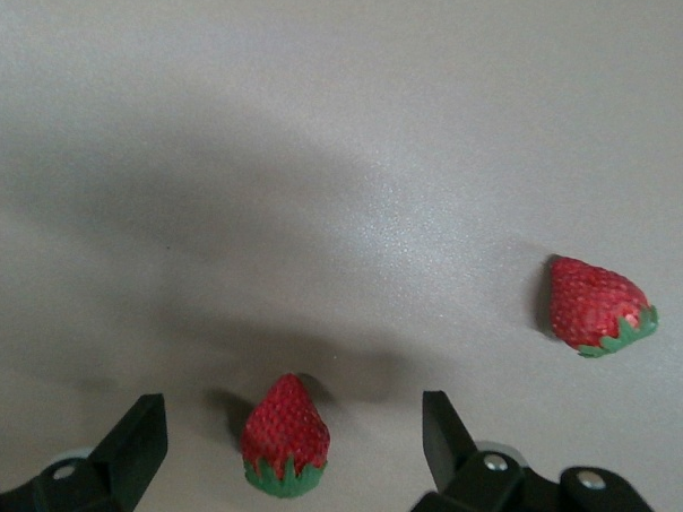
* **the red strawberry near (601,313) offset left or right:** Right by 103 mm
